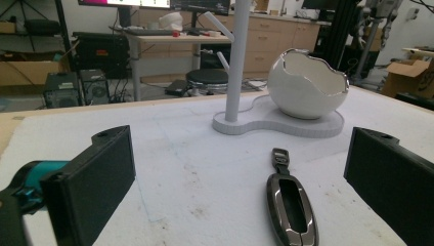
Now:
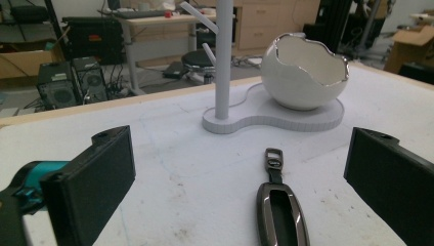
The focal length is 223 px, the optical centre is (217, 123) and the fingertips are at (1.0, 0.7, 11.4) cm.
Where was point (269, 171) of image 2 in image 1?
[277, 166]
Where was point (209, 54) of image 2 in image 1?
[223, 62]
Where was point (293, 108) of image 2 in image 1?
[297, 116]
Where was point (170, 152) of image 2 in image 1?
[183, 146]
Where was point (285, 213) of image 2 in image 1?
[292, 201]
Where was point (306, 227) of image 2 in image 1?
[313, 212]
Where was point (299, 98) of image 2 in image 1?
[303, 107]
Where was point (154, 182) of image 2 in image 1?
[169, 170]
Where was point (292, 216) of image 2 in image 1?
[300, 202]
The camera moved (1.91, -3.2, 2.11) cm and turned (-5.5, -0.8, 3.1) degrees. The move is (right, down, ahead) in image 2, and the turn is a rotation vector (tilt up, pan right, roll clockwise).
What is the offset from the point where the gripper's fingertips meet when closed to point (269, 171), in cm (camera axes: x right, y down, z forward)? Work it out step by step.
Same point in image 1: (277, 166)
Lens distortion: small
Corrected for the turn = (277, 166) rotated by (5.5, 0.8, -3.1) degrees = (281, 141)
Shift in y = 141 - 171 = -30 px
Pixels from centre = 141 - 123 = 18 px
Depth = (focal length * move down - pixels from centre * move ahead) / shift = (223 * (-3.2) - 18 * 2.11) / (-30) = (-713.6 - 37.98) / (-30) = -751.58 / (-30) = 25.1 cm
Right of the camera = (x - centre x) * depth / focal length = (269 - 217) * 25.1 / 223 = 5.9 cm
Down from the camera = (y - centre y) * depth / focal length = (171 - 123) * 25.1 / 223 = 5.4 cm
Offset = (right, down, depth) - fingertips = (5.9, 5.4, 25.1) - (1.0, 0.7, 11.4) = (4.9, 4.7, 13.7) cm
Between the fingers? no
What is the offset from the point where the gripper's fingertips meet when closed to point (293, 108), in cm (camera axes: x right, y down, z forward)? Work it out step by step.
Same point in image 1: (297, 116)
Lens distortion: small
Corrected for the turn = (297, 116) rotated by (5.5, 0.8, -3.1) degrees = (300, 90)
Shift in y = 90 - 108 = -18 px
Pixels from centre = 90 - 123 = -33 px
Depth = (focal length * move down - pixels from centre * move ahead) / shift = (223 * (-3.2) - (-33) * 2.11) / (-18) = (-713.6 - (-69.63)) / (-18) = -643.97 / (-18) = 35.8 cm
Right of the camera = (x - centre x) * depth / focal length = (293 - 217) * 35.8 / 223 = 12.2 cm
Down from the camera = (y - centre y) * depth / focal length = (108 - 123) * 35.8 / 223 = -2.4 cm
Offset = (right, down, depth) - fingertips = (12.2, -2.4, 35.8) - (1.0, 0.7, 11.4) = (11.2, -3.1, 24.4) cm
Between the fingers? no
